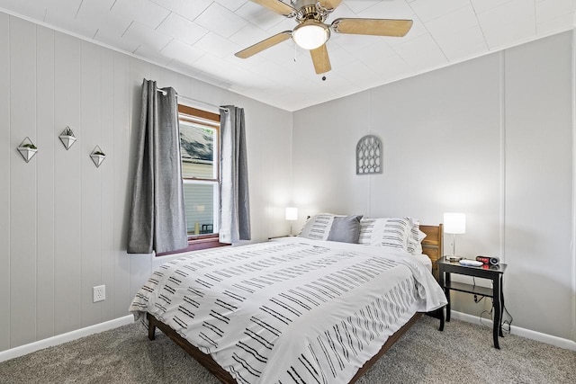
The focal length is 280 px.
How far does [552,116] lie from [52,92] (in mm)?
4188

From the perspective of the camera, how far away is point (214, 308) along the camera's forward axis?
162 cm

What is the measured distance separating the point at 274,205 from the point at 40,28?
3069 mm

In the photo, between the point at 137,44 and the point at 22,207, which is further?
the point at 137,44

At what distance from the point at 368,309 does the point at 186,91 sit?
290 cm

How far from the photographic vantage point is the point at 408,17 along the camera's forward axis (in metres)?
2.15

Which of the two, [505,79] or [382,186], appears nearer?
[505,79]

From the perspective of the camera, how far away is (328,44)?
8.35 feet

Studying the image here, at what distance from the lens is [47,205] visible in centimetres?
227

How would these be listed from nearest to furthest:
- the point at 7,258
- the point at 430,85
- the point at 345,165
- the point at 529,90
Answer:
the point at 7,258
the point at 529,90
the point at 430,85
the point at 345,165

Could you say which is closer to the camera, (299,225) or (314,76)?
(314,76)

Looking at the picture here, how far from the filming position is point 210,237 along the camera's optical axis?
350 cm

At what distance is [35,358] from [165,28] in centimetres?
274

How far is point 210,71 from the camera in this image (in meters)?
3.10

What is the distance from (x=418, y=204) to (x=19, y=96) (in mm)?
3757

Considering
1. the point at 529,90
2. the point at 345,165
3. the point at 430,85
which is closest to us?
the point at 529,90

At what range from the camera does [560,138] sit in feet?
7.66

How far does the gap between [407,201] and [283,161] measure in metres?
1.93

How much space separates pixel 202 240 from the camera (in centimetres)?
341

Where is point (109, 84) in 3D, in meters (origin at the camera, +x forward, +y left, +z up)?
(2.61, 1.67, 1.01)

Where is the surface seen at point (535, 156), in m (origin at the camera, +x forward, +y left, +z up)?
(2.44, -2.16, 0.31)

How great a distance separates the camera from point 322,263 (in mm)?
2158

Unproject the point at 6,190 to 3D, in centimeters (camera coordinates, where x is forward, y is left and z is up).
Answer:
(209, 211, 1)
